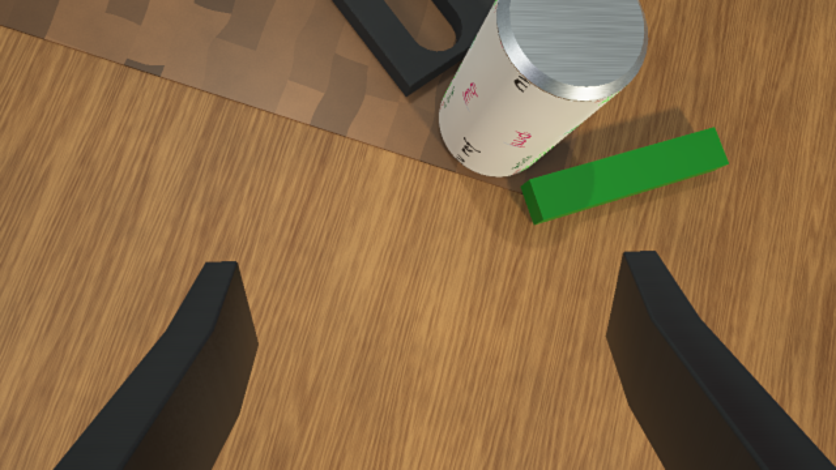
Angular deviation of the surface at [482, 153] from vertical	0°
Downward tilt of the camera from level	75°
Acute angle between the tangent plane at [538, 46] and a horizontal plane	0°
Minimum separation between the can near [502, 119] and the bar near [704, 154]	7 millimetres
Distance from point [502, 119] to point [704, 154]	158 millimetres
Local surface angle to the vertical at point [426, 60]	90°
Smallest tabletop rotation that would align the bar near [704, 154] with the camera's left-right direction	18°
